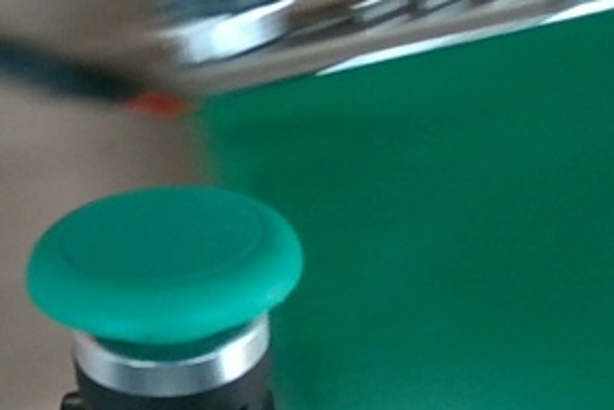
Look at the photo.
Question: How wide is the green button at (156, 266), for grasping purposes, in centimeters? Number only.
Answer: 3.7

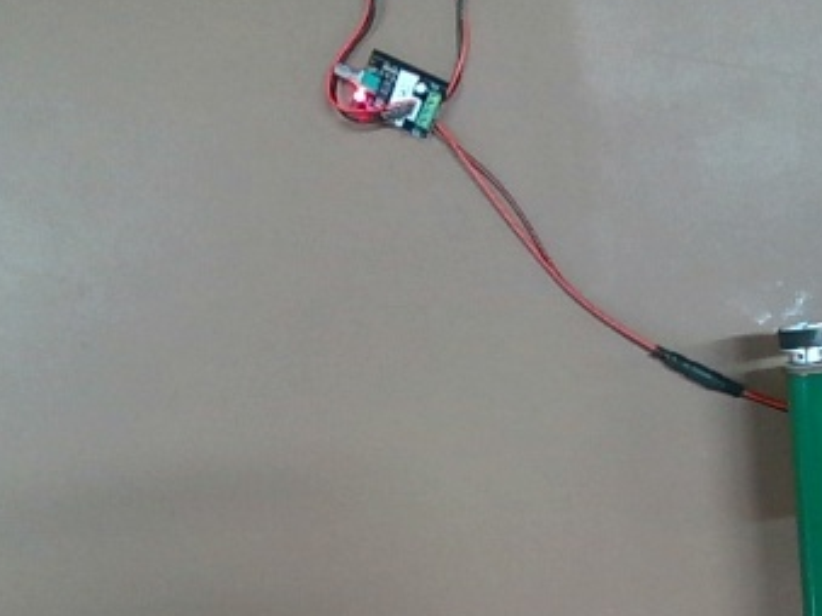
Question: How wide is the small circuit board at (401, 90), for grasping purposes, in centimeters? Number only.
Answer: 3.5

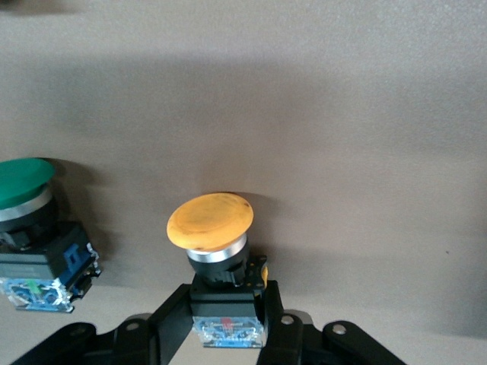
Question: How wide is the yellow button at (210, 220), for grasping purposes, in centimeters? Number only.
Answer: 3.6

